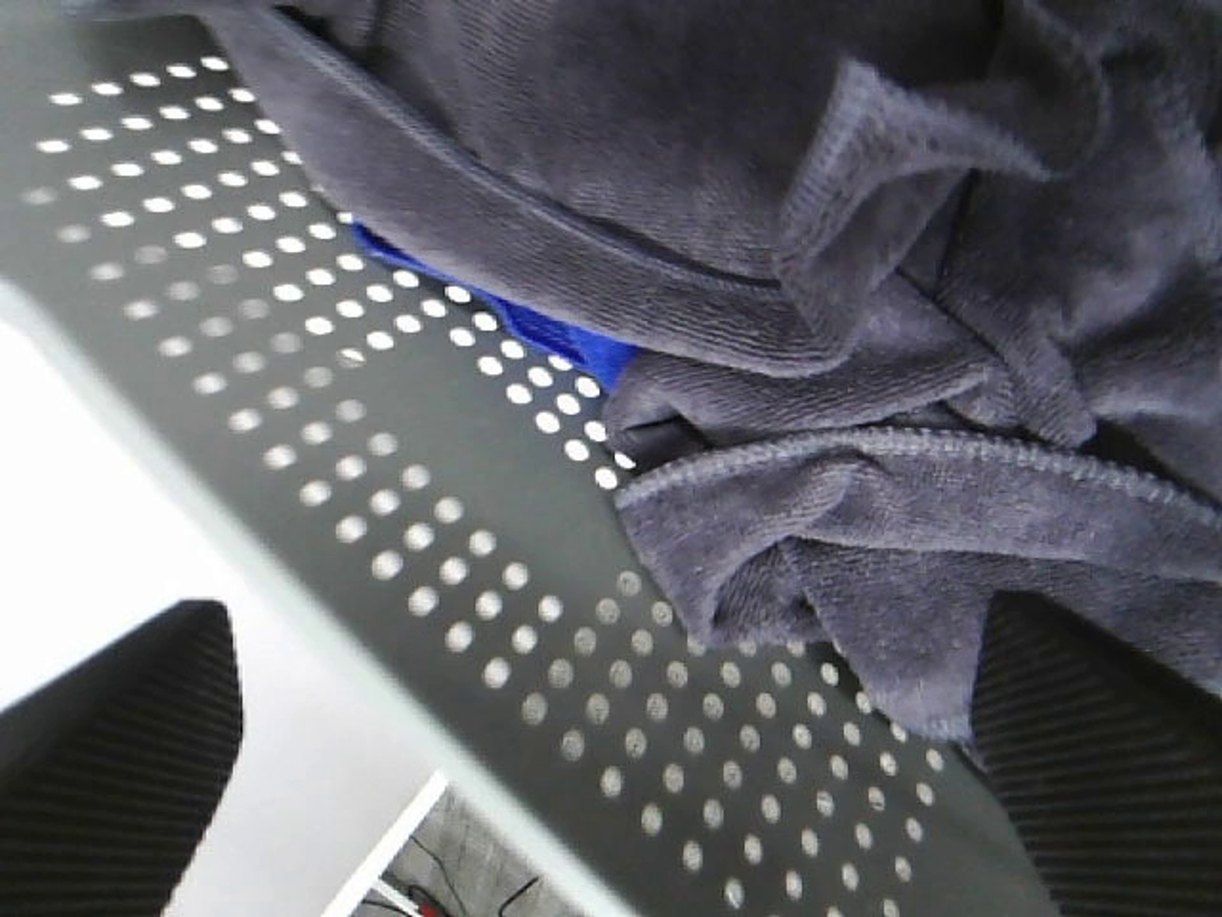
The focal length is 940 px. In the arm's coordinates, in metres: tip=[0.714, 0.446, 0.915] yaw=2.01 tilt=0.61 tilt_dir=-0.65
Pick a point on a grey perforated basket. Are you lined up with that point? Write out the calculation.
Grey perforated basket: pixel (384, 497)
Going straight down, the gripper lands at: (850, 350)
Gap right in the image ≈ -0.077 m
Gap up in the image ≈ -0.036 m
Image right, in the arm's axes = (cos(yaw), sin(yaw)) = (cos(2.01), sin(2.01)) = (-0.425, 0.905)
Image up, in the arm's axes = (-sin(yaw), cos(yaw)) = (-0.905, -0.425)
Move = gap right * image right + gap up * image up = -0.077 * (-0.425, 0.905) + (-0.036) * (-0.905, -0.425) = (0.065, -0.054) m
Target = tip + move = (0.714, 0.446) + (0.065, -0.054) = (0.779, 0.392) m
Length of the move = sqrt(0.065^2 + (-0.054)^2) = 0.085 m
Lined up (within 0.02 m)? 0.085 >= 0.02, so no
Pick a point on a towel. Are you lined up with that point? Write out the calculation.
Towel: pixel (900, 289)
Going straight down, the gripper lands at: (850, 350)
Gap right in the image ≈ 0.000 m
Gap up in the image ≈ 0.001 m
Image right, in the arm's axes = (cos(yaw), sin(yaw)) = (cos(2.01), sin(2.01)) = (-0.425, 0.905)
Image up, in the arm's axes = (-sin(yaw), cos(yaw)) = (-0.905, -0.425)
Move = gap right * image right + gap up * image up = 0.000 * (-0.425, 0.905) + 0.001 * (-0.905, -0.425) = (-0.001, 0.000) m
Target = tip + move = (0.714, 0.446) + (-0.001, 0.000) = (0.713, 0.446) m
Length of the move = sqrt((-0.001)^2 + 0.000^2) = 0.001 m
Lined up (within 0.02 m)? 0.001 < 0.02, so yes
